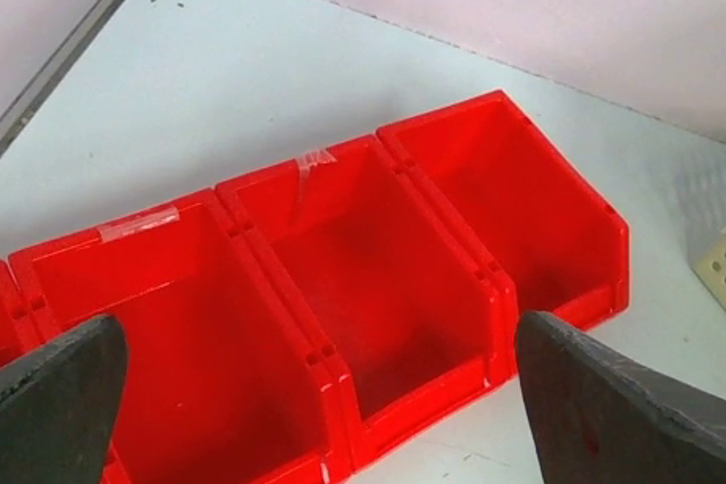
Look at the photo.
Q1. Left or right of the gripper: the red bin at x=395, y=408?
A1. right

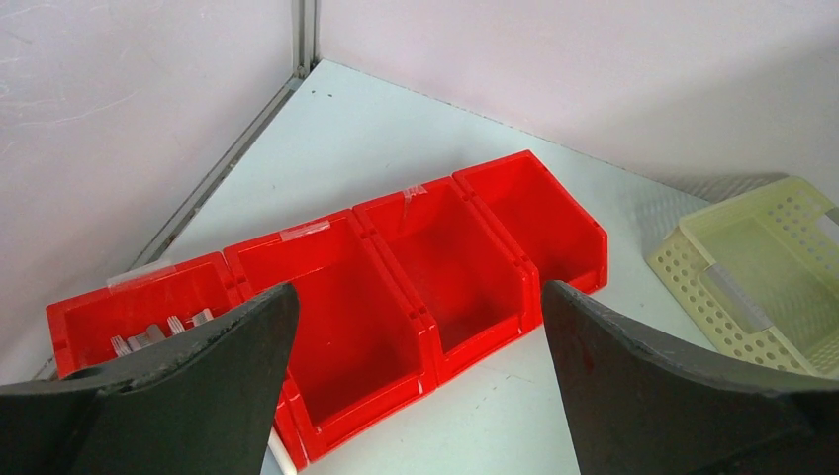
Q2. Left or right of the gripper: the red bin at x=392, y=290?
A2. left

